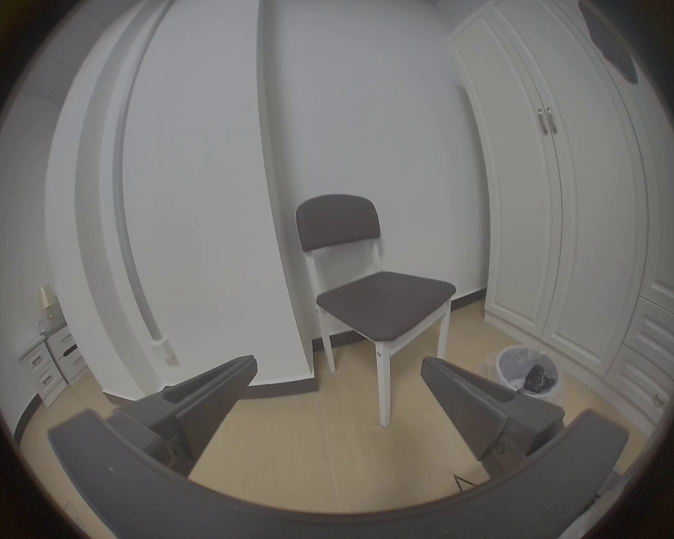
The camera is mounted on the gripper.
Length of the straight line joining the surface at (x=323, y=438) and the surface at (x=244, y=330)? 48.9 cm
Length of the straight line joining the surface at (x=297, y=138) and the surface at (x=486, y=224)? 130.1 cm
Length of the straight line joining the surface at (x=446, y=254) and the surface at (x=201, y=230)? 123.3 cm
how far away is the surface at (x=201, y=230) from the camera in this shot 50.9 cm
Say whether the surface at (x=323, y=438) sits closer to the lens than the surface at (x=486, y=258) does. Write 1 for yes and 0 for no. 1
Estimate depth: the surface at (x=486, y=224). 102.9 cm
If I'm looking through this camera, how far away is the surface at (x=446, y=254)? 102.1 cm
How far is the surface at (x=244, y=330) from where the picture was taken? 61.4 cm
